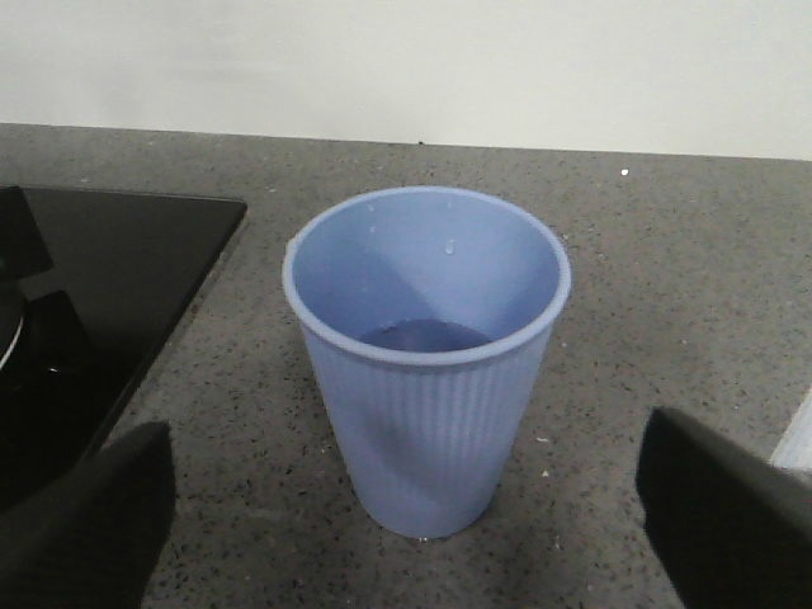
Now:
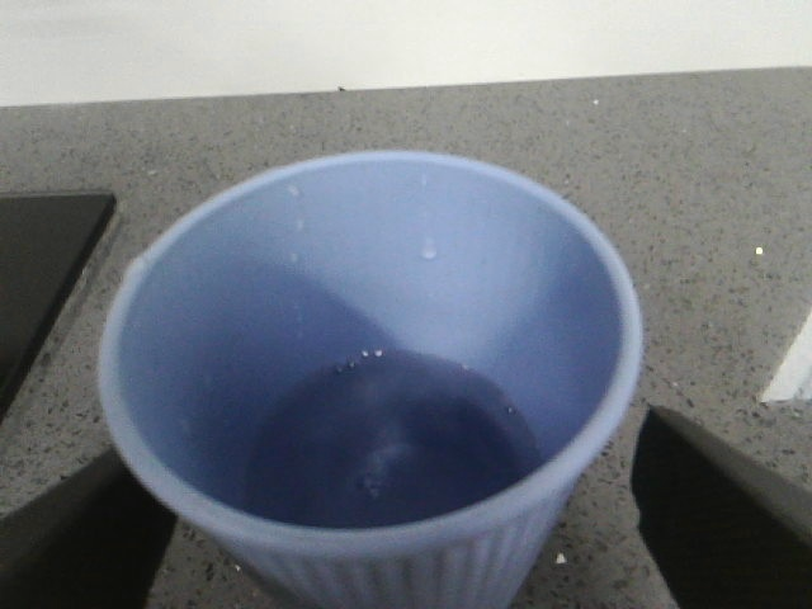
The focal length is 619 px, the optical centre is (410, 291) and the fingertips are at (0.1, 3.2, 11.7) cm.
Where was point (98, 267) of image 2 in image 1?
[231, 252]
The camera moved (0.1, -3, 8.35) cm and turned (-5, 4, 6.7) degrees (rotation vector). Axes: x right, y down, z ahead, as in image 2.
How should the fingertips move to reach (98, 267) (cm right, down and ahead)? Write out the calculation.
In image 1: (231, 252)
Lens distortion: small
Without the rotation = (231, 252) rotated by (5, -4, -6.7) degrees = (175, 220)
Parallax in x = 175 - 98 = 77 px
Pixels from centre = 175 - 410 = -235 px
Depth = (focal length × move right - pixels from centre × move ahead) / parallax = (619 × 0.1 - (-235) × 8.35) / 77 = (61.9 - (-1962.25)) / 77 = 2024.15 / 77 = 26.3 cm
Right of the camera = (x - centre x) × depth / focal length = (98 - 410) × 26.3 / 619 = -13.3 cm
Down from the camera = (y - centre y) × depth / focal length = (267 - 291) × 26.3 / 619 = -1.0 cm
From the fingertips = (right, down, depth) - fingertips = (-13.3, -1.0, 26.3) - (0.1, 3.2, 11.7) = (-13.4, -4.2, 14.6) cm
Would the fingertips close on that exact spot? no
